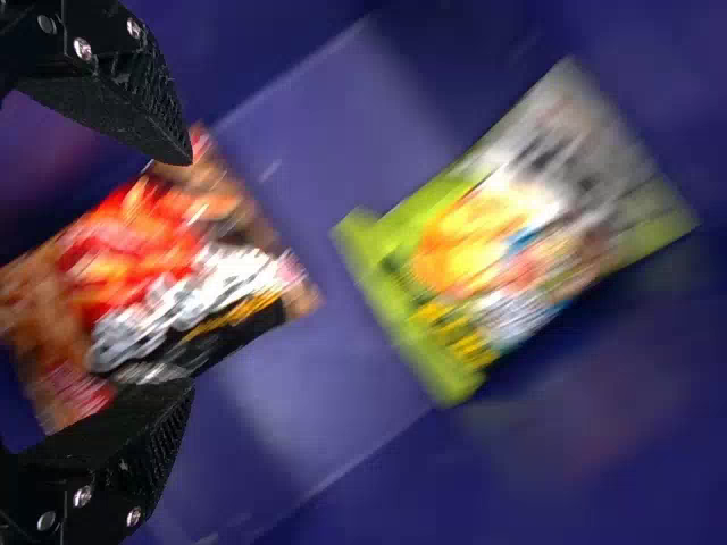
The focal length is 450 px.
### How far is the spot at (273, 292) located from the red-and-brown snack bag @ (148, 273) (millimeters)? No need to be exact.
89 mm

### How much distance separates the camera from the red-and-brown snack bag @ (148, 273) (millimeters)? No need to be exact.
318 mm

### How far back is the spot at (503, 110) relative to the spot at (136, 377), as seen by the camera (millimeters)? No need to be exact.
54 mm

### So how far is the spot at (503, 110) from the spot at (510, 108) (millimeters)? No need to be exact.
6 mm

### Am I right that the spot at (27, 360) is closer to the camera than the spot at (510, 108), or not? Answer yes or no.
Yes

